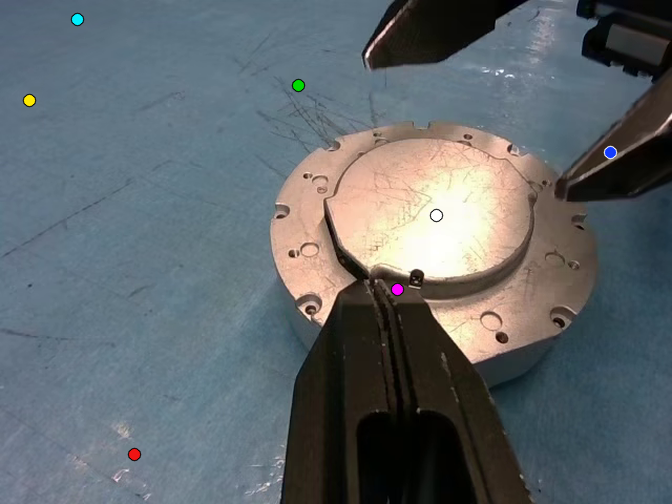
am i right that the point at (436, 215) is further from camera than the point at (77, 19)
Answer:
Nope
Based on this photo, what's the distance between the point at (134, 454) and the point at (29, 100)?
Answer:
Best guess: 0.220 m.
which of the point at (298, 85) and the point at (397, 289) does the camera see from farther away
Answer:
The point at (298, 85) lies farther out.
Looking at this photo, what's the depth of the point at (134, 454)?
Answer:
That's 0.111 m.
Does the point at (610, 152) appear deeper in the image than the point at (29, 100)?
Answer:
Nope
